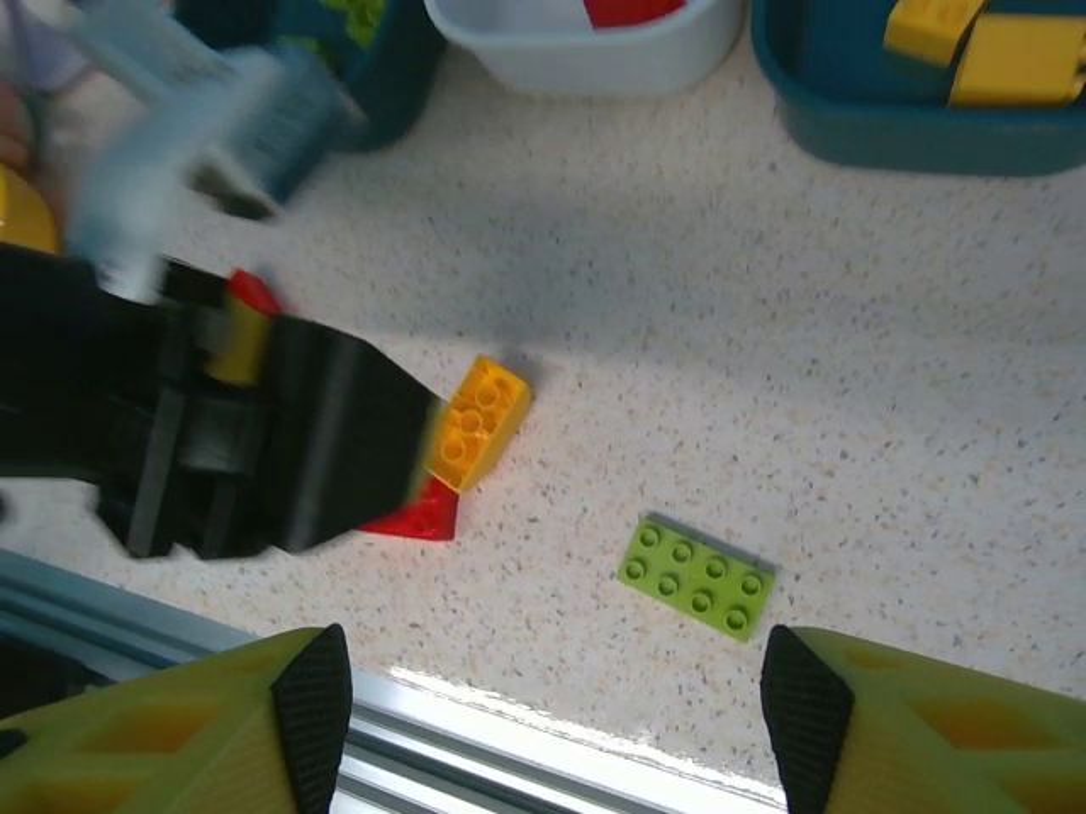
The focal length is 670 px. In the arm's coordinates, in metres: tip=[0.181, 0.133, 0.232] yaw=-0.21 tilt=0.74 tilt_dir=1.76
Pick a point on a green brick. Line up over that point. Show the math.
Green brick: pixel (718, 589)
Where the gripper would land: (716, 588)
Offset right in the picture ≈ 0.001 m
Offset up in the picture ≈ 0.000 m
Picture right, in the arm's axes = (cos(yaw), sin(yaw)) = (cos(-0.21), sin(-0.21)) = (0.978, -0.208)
Picture up, in the arm's axes = (-sin(yaw), cos(yaw)) = (0.208, 0.978)
Move = offset right × picture right + offset up × picture up = 0.001 × (0.978, -0.208) + 0.000 × (0.208, 0.978) = (0.001, 0.000) m
New position = tip + move = (0.181, 0.133) + (0.001, 0.000) = (0.182, 0.133) m
Length of the move = √(0.001² + 0.000²) = 0.001 m
Lined up before moving (within 0.02 m)? 0.001 < 0.02, so yes
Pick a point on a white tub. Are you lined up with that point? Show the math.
White tub: pixel (540, 46)
Where the gripper would land: (716, 588)
Offset right in the picture ≈ -0.058 m
Offset up in the picture ≈ 0.245 m
Picture right, in the arm's axes = (cos(yaw), sin(yaw)) = (cos(-0.21), sin(-0.21)) = (0.978, -0.208)
Picture up, in the arm's axes = (-sin(yaw), cos(yaw)) = (0.208, 0.978)
Move = offset right × picture right + offset up × picture up = -0.058 × (0.978, -0.208) + 0.245 × (0.208, 0.978) = (-0.006, 0.252) m
New position = tip + move = (0.181, 0.133) + (-0.006, 0.252) = (0.175, 0.385) m
Length of the move = √((-0.006)² + 0.252²) = 0.252 m
Lined up (within 0.02 m)? 0.252 ≥ 0.02, so no
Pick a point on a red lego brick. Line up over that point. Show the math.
Red lego brick: pixel (428, 518)
Where the gripper would land: (716, 588)
Offset right in the picture ≈ -0.138 m
Offset up in the picture ≈ 0.034 m
Picture right, in the arm's axes = (cos(yaw), sin(yaw)) = (cos(-0.21), sin(-0.21)) = (0.978, -0.208)
Picture up, in the arm's axes = (-sin(yaw), cos(yaw)) = (0.208, 0.978)
Move = offset right × picture right + offset up × picture up = -0.138 × (0.978, -0.208) + 0.034 × (0.208, 0.978) = (-0.128, 0.062) m
New position = tip + move = (0.181, 0.133) + (-0.128, 0.062) = (0.053, 0.195) m
Length of the move = √((-0.128)² + 0.062²) = 0.142 m
Lined up before moving (within 0.02 m)? 0.142 ≥ 0.02, so no
